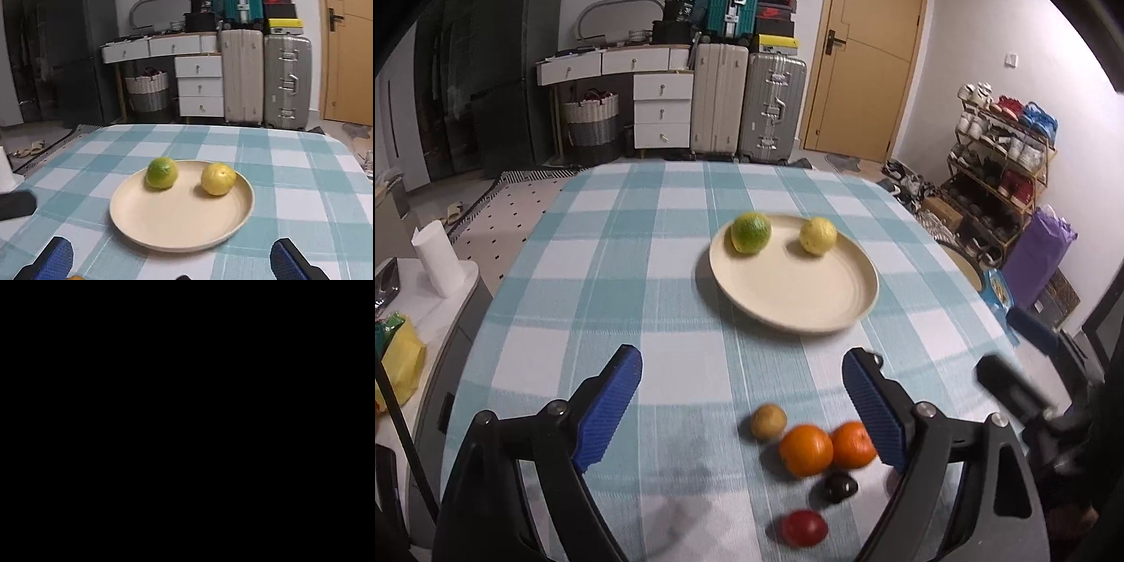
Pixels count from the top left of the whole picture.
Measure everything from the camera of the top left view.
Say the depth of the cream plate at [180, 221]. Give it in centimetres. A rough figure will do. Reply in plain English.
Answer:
The range from the camera to the cream plate at [180, 221] is 33 cm.
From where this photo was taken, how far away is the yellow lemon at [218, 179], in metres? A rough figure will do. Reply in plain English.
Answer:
The yellow lemon at [218, 179] sits 0.35 m from the camera.
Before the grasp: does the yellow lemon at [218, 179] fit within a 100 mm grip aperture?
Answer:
Yes.
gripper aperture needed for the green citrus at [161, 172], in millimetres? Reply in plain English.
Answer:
Edge to edge, the green citrus at [161, 172] spans 50 mm.
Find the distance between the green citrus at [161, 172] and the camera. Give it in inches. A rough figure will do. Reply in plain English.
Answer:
In this image, the depth of the green citrus at [161, 172] is roughly 15 in.
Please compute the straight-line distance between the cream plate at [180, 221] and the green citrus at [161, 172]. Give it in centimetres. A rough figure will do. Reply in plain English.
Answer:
From the cream plate at [180, 221] to the green citrus at [161, 172] it is 9 cm.
